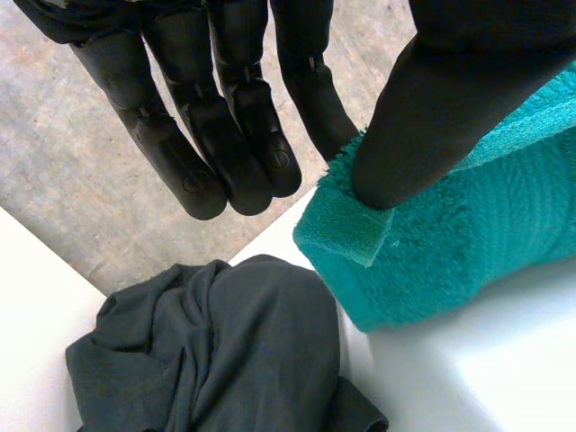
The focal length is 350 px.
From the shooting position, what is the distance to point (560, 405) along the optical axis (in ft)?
0.54

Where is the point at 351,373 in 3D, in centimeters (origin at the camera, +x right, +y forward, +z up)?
(4.2, 23.8, -10.4)

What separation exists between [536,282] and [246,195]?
19.4 centimetres

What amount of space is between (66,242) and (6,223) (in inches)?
3.05

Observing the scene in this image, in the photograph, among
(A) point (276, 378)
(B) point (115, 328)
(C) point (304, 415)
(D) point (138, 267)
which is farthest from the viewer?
(D) point (138, 267)

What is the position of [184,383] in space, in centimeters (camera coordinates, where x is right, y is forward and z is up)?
(-9.0, 30.3, -14.2)

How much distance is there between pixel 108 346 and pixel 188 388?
144mm

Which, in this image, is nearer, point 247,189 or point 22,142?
point 247,189

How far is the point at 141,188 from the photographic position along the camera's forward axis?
21.25 inches

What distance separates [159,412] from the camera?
0.28m

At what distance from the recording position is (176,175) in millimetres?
118

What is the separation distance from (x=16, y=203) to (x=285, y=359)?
478mm

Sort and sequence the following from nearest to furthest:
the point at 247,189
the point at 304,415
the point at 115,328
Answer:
the point at 247,189 < the point at 304,415 < the point at 115,328

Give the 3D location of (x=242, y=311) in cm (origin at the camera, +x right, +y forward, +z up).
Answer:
(-3.9, 29.9, -7.9)

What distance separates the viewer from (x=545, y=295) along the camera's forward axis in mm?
205

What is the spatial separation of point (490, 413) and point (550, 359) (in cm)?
4.2

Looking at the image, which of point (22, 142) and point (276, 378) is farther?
point (22, 142)

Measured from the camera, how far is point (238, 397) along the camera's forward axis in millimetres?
273

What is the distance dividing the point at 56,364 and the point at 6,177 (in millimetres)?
288

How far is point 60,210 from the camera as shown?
1.688 feet

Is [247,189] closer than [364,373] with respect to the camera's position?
Yes

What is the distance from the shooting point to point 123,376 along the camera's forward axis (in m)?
0.33

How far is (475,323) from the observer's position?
0.710 ft
